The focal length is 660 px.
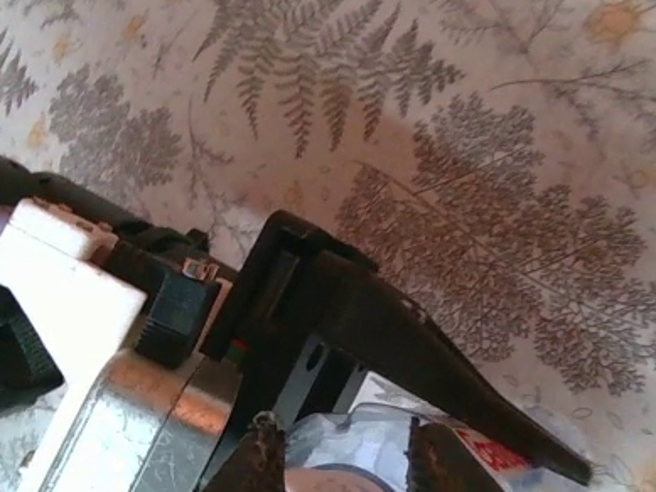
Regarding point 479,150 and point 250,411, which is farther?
point 479,150

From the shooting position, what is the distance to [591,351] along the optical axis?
10.02 inches

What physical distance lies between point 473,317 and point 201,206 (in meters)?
0.16

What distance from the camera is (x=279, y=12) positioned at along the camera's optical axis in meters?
0.35

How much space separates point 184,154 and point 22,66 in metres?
0.17

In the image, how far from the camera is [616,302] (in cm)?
25.3

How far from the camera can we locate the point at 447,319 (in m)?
0.28

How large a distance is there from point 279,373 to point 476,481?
0.09 m

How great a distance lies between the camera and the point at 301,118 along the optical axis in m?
0.33

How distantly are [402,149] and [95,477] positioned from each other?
8.46 inches

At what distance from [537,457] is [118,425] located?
0.10 metres

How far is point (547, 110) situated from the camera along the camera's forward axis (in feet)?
0.90

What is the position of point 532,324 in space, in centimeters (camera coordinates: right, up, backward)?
(8.3, -3.2, -26.6)

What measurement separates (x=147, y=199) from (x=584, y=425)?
0.832 ft

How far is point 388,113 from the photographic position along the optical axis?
31.0 centimetres

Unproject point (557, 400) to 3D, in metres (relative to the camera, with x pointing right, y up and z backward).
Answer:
(0.090, -0.061, -0.258)

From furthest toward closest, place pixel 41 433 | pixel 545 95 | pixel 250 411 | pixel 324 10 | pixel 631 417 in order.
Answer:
pixel 41 433 > pixel 324 10 > pixel 545 95 > pixel 631 417 > pixel 250 411

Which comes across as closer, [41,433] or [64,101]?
[41,433]

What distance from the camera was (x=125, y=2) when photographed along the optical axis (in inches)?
15.92

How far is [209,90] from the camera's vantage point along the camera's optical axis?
14.28 inches

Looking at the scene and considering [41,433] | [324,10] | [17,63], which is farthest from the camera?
[17,63]

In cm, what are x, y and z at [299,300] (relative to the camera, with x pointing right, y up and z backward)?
(-0.7, -1.3, -15.9)

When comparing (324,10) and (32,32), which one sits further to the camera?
(32,32)
